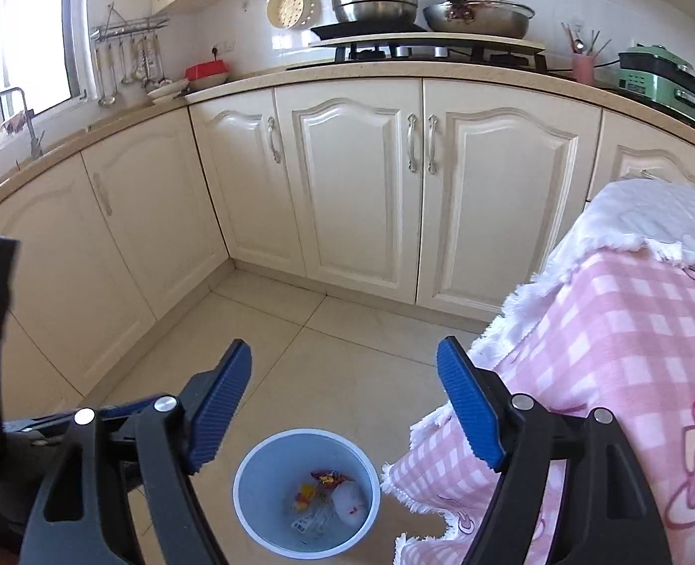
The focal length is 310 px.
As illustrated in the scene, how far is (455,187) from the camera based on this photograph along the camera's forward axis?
0.67 metres

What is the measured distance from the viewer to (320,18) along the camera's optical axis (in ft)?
3.10

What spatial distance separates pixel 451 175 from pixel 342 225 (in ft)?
1.19

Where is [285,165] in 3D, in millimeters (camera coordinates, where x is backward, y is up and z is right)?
(-841, 342, -182)

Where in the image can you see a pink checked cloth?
[641,353]

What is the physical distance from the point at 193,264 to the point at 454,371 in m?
1.19

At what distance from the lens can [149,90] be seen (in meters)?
1.08

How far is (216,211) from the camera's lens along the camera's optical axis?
1.13 meters

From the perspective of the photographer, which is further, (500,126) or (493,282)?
(493,282)

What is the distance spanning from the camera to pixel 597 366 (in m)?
0.08

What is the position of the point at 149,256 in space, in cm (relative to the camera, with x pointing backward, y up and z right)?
(-89.9, 7.9, -68.4)

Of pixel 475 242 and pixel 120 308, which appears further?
pixel 120 308

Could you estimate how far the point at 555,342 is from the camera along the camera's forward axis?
11.4 centimetres

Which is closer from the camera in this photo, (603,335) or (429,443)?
(603,335)

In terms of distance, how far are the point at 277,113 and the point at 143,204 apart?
530 mm

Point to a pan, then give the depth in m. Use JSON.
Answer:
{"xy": [479, 15], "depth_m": 0.478}

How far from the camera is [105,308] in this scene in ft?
2.52

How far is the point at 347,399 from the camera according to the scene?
0.82 m

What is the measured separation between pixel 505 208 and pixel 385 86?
15.54 inches
